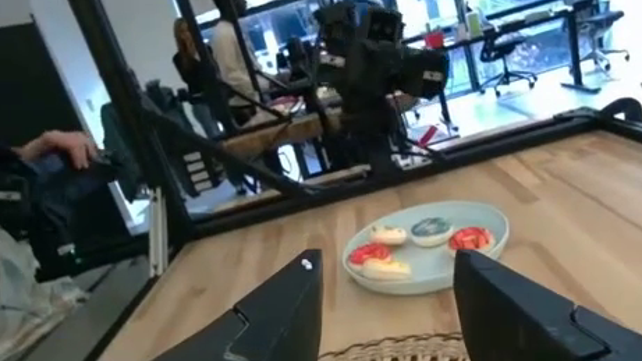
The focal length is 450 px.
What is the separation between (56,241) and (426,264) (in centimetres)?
64.0

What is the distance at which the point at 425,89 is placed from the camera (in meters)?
0.599

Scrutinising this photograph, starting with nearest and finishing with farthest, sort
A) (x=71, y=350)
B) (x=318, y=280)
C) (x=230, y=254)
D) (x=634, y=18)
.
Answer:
1. (x=318, y=280)
2. (x=71, y=350)
3. (x=230, y=254)
4. (x=634, y=18)

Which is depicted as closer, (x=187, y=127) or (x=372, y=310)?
(x=372, y=310)

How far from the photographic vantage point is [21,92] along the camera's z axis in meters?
1.882

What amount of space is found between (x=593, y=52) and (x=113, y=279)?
402.8cm

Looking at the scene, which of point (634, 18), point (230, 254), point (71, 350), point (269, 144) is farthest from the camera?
point (634, 18)

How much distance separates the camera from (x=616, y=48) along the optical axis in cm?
359.2

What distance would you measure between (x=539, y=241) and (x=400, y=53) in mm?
275

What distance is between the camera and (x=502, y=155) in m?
0.738

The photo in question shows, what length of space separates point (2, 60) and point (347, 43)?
5.962ft

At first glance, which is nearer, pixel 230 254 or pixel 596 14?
pixel 230 254

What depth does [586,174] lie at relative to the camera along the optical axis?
571 mm

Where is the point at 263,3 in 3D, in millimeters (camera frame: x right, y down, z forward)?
(-453, -1429, 3763)

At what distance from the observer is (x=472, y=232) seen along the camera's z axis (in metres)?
0.481

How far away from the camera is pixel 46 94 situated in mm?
1910

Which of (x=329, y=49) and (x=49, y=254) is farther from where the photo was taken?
(x=49, y=254)

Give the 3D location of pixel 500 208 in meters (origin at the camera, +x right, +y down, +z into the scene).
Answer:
(0.227, 0.035, 0.556)

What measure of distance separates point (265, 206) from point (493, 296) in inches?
28.52

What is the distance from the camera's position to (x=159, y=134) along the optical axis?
0.761 m

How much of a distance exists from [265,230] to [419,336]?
1.341 ft

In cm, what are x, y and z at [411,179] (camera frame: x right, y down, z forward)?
(15.3, -0.2, 75.4)

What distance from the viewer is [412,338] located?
0.367 metres
